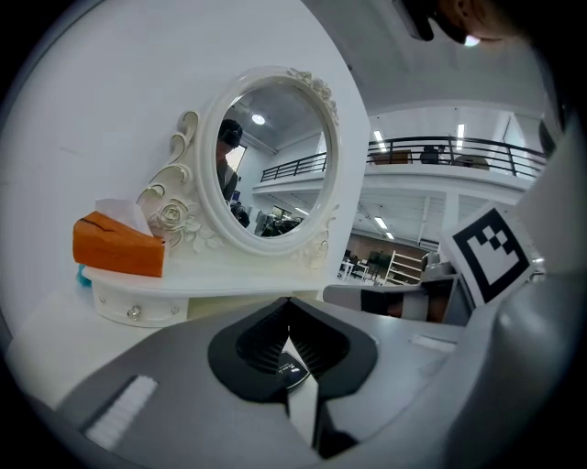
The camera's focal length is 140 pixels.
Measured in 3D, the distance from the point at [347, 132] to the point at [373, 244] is 5182 mm.
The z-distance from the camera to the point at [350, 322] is 65 mm.
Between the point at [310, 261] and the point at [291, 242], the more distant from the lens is the point at [310, 261].
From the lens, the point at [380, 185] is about 2539 mm away.
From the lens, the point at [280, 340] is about 90 mm away.
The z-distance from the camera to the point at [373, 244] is 4796 mm.
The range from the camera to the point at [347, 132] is 580 mm.
